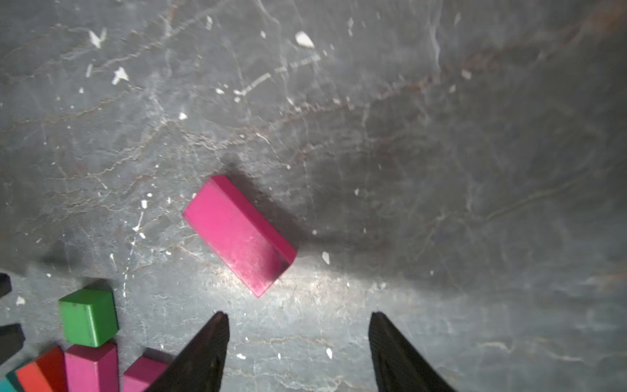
[INFO] axial distance tip to the green cube: 3.4 cm
[INFO] L/R of the green cube w.r.t. gripper: left
